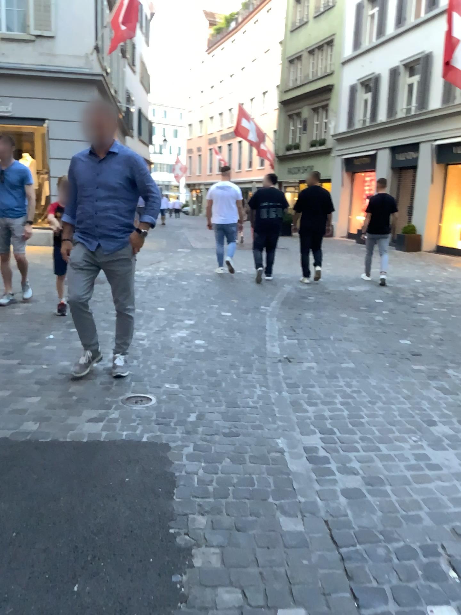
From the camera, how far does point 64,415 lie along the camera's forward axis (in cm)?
288

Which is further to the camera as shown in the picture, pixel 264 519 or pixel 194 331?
pixel 194 331

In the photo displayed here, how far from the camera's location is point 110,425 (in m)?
2.79

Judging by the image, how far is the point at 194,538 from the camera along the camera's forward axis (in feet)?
6.29

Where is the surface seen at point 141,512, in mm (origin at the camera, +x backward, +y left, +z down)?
(-2041, 348, 834)

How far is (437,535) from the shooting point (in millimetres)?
1991

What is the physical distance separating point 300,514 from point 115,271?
6.46ft

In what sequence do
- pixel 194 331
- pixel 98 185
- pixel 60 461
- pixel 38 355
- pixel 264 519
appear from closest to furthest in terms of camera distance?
pixel 264 519, pixel 60 461, pixel 98 185, pixel 38 355, pixel 194 331

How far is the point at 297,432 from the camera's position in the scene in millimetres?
2869

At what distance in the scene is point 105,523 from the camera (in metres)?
1.95

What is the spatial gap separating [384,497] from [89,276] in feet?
7.39

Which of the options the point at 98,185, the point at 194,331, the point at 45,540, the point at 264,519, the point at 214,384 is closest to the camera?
the point at 45,540

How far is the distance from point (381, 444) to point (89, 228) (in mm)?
2172

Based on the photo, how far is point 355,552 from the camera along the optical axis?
1.88 m

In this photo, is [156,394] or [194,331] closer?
[156,394]

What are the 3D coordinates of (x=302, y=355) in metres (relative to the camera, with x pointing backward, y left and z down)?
(-4.34, -0.61, 0.46)

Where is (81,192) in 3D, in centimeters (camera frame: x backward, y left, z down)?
(-328, 94, -69)

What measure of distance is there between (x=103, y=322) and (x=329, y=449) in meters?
2.84

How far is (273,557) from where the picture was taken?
184 centimetres

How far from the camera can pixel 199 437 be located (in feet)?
8.96

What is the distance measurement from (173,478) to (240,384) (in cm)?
134

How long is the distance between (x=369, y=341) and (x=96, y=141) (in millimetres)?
3029

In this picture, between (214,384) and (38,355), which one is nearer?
(214,384)
